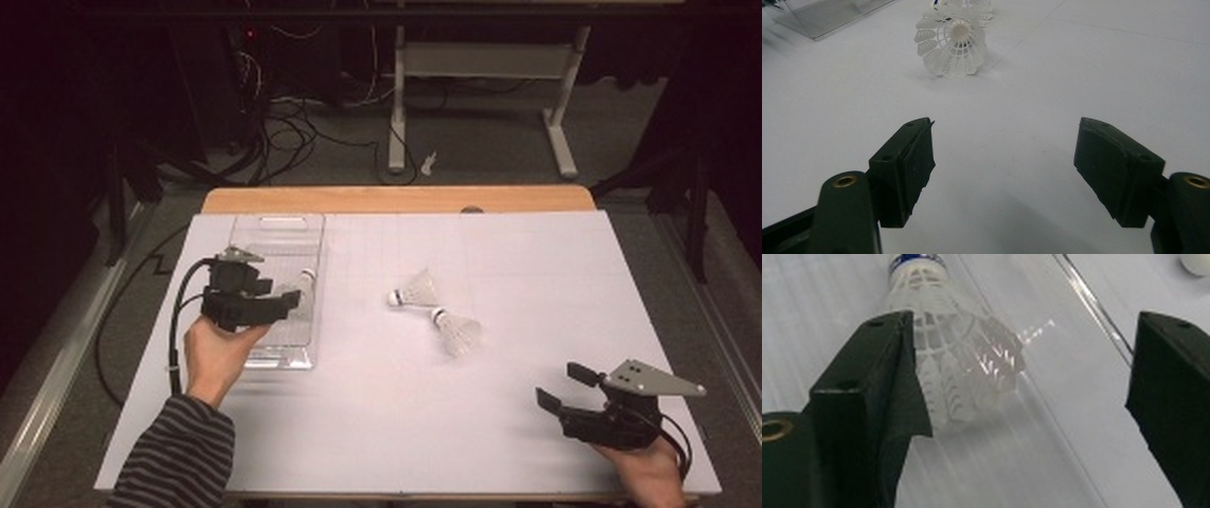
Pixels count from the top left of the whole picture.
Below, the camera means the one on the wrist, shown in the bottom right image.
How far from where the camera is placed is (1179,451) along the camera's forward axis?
92 mm

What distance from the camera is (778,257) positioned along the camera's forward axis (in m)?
0.23

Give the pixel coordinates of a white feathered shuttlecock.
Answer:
(948, 340)

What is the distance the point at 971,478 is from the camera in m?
0.19

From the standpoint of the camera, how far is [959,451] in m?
0.20

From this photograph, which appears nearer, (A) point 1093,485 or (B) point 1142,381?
(B) point 1142,381

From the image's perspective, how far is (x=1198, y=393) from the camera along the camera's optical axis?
0.09m

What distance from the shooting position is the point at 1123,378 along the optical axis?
21.8 cm

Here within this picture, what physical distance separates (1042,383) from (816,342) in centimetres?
10.3

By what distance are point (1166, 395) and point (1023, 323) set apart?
0.13 m

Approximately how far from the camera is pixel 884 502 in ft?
0.28

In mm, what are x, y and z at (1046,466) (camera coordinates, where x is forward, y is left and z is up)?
(196, -26, -36)

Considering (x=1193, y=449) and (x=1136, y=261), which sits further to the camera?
(x=1136, y=261)

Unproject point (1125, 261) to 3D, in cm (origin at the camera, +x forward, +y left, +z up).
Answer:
(24.8, -7.6, 6.5)

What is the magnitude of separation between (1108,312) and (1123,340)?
0.02 meters

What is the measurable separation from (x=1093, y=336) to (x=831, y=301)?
126 millimetres

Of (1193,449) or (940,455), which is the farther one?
(940,455)

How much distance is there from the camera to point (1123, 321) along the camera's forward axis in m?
0.23
